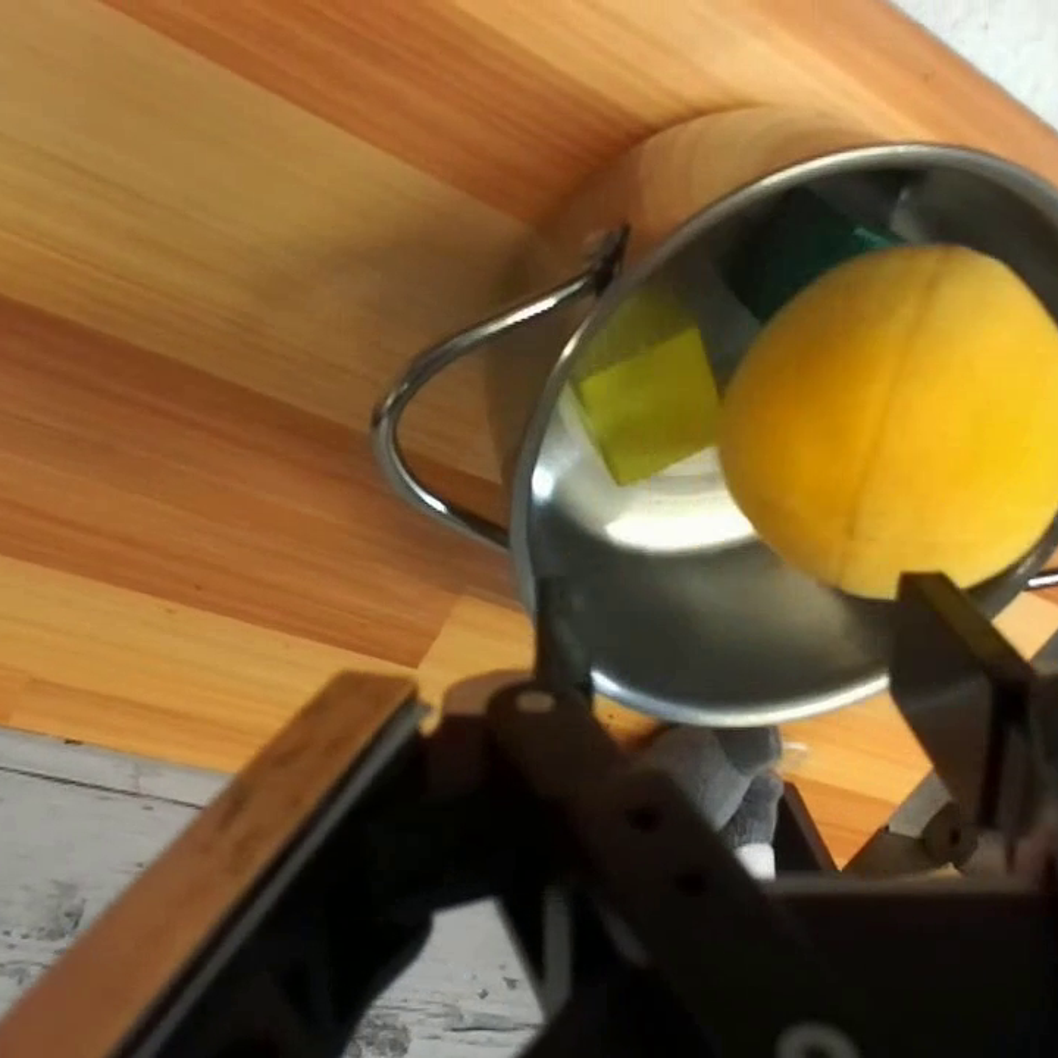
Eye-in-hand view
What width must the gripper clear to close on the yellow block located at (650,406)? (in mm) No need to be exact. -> about 30 mm
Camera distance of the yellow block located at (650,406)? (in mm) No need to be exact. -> about 238 mm
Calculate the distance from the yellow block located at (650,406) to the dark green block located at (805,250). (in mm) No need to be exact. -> about 48 mm
